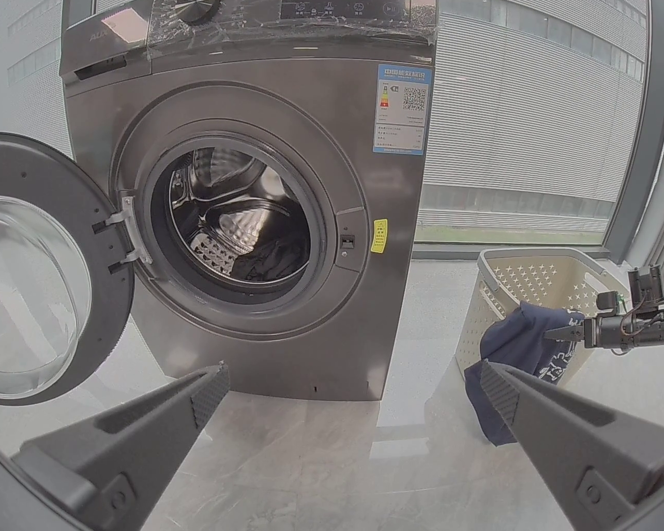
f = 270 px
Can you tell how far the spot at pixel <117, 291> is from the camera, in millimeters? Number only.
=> 411
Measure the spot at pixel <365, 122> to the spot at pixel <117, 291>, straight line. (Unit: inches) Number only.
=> 19.4
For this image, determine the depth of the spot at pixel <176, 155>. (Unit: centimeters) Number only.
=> 34.2
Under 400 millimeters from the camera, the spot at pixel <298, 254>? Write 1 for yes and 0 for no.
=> 0
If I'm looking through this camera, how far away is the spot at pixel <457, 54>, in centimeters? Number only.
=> 79.7
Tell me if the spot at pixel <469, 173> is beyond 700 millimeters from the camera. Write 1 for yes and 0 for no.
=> 1
